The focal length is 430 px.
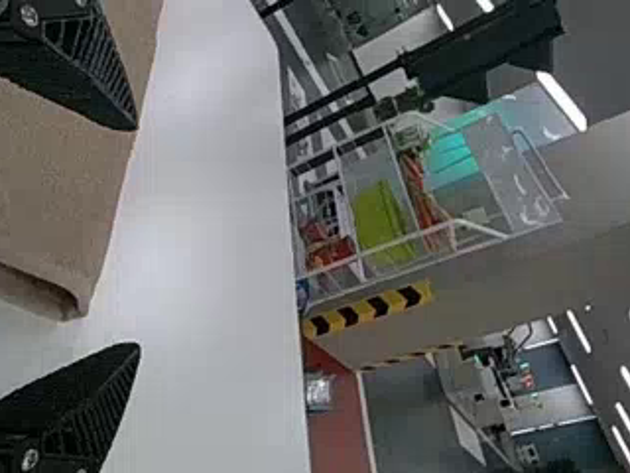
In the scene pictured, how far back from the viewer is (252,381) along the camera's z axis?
0.490 metres

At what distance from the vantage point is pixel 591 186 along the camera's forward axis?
2231mm

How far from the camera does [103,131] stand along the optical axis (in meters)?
0.398

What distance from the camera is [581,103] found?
15.058ft

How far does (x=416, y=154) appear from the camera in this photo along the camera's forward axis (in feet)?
7.078

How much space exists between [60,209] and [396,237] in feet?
5.219

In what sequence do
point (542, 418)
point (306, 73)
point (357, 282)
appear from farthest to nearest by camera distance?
1. point (542, 418)
2. point (306, 73)
3. point (357, 282)

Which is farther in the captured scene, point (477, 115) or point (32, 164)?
point (477, 115)

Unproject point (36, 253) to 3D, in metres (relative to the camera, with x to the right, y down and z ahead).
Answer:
(-0.193, 0.012, 0.290)

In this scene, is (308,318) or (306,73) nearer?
(308,318)

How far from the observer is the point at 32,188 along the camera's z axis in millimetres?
306

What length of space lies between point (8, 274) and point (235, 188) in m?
0.377

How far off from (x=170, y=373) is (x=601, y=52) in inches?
182.38

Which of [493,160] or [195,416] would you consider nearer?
[195,416]

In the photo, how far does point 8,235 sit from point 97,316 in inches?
3.48

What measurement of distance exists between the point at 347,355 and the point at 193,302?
2585 mm

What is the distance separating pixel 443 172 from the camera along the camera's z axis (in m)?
2.689

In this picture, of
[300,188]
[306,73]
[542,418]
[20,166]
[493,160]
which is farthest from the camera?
[542,418]

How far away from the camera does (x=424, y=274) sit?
242.5 centimetres

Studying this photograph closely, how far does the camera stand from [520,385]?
34.964ft

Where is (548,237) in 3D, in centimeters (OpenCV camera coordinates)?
(119.0, 0.5, 219.2)

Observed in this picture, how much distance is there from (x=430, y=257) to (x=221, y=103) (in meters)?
1.507

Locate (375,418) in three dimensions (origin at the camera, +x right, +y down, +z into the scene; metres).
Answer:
(0.450, 1.372, 3.224)
